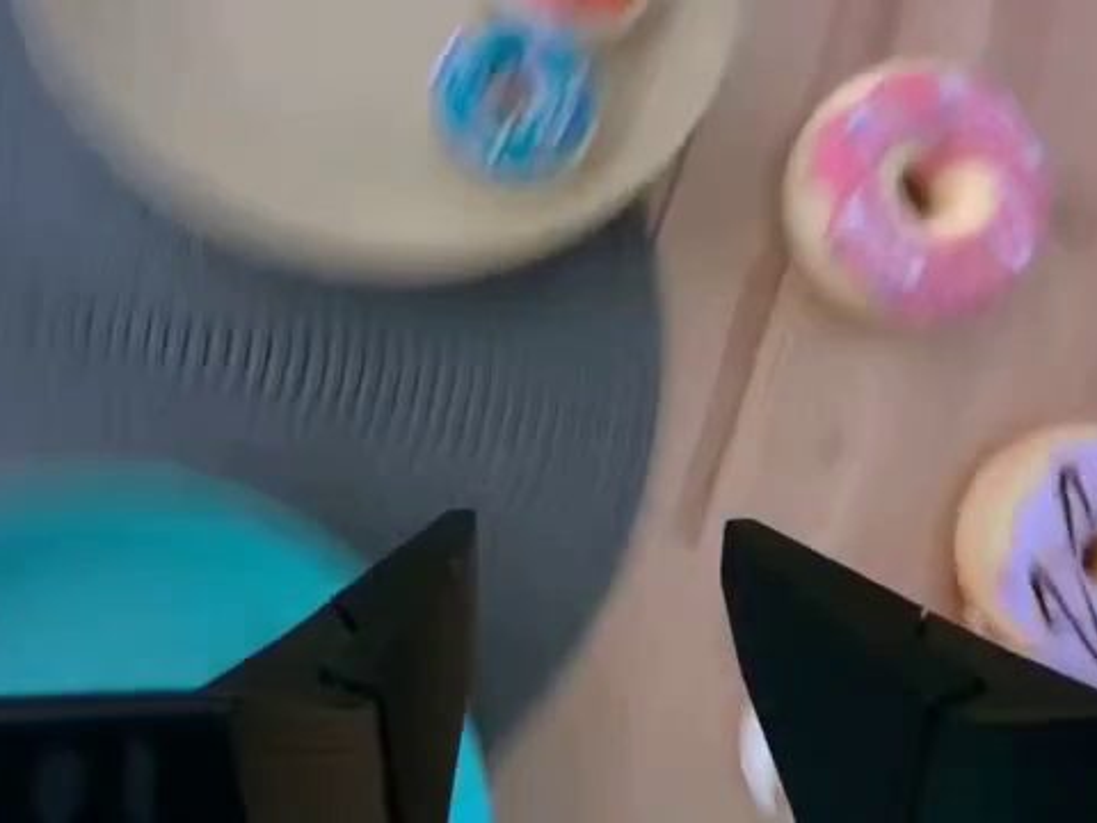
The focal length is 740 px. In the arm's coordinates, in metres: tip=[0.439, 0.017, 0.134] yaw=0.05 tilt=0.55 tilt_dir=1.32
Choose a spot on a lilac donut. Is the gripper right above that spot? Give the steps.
Lilac donut: pixel (1089, 540)
Where the gripper would land: (514, 553)
Offset right in the image ≈ 0.174 m
Offset up in the image ≈ 0.002 m
Image right, in the arm's axes = (cos(yaw), sin(yaw)) = (cos(0.05), sin(0.05)) = (0.999, 0.050)
Image up, in the arm's axes = (-sin(yaw), cos(yaw)) = (-0.050, 0.999)
Move = offset right × image right + offset up × image up = 0.174 × (0.999, 0.050) + 0.002 × (-0.050, 0.999) = (0.174, 0.011) m
Goal = tip + move = (0.439, 0.017) + (0.174, 0.011) = (0.613, 0.028) m
Distance to move = √(0.174² + 0.011²) = 0.174 m
Lined up (within 0.02 m)? 0.174 ≥ 0.02, so no
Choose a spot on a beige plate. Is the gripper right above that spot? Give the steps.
Beige plate: pixel (250, 101)
Where the gripper would land: (514, 553)
Offset right in the image ≈ -0.076 m
Offset up in the image ≈ 0.122 m
Image right, in the arm's axes = (cos(yaw), sin(yaw)) = (cos(0.05), sin(0.05)) = (0.999, 0.050)
Image up, in the arm's axes = (-sin(yaw), cos(yaw)) = (-0.050, 0.999)
Move = offset right × image right + offset up × image up = -0.076 × (0.999, 0.050) + 0.122 × (-0.050, 0.999) = (-0.082, 0.118) m
Goal = tip + move = (0.439, 0.017) + (-0.082, 0.118) = (0.357, 0.135) m
Distance to move = √((-0.082)² + 0.118²) = 0.144 m
Lined up (within 0.02 m)? 0.144 ≥ 0.02, so no
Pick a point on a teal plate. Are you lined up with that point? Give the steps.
Teal plate: pixel (71, 579)
Where the gripper would land: (514, 553)
Offset right in the image ≈ -0.112 m
Offset up in the image ≈ -0.006 m
Image right, in the arm's axes = (cos(yaw), sin(yaw)) = (cos(0.05), sin(0.05)) = (0.999, 0.050)
Image up, in the arm's axes = (-sin(yaw), cos(yaw)) = (-0.050, 0.999)
Move = offset right × image right + offset up × image up = -0.112 × (0.999, 0.050) + (-0.006) × (-0.050, 0.999) = (-0.112, -0.012) m
Goal = tip + move = (0.439, 0.017) + (-0.112, -0.012) = (0.327, 0.005) m
Distance to move = √((-0.112)² + (-0.012)²) = 0.113 m
Lined up (within 0.02 m)? 0.113 ≥ 0.02, so no
